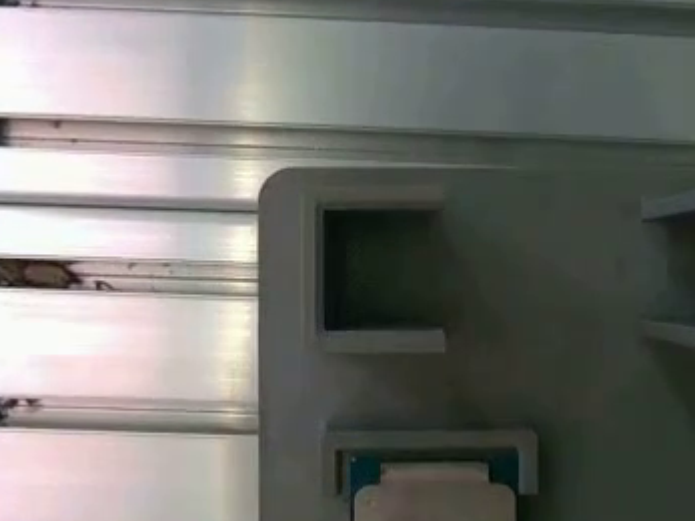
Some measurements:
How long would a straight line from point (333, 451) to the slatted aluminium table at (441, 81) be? Approximately 11 cm.
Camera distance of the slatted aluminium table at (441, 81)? Approximately 23 cm.
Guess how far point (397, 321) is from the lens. Approximately 22 cm.
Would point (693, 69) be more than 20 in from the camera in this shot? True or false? False.
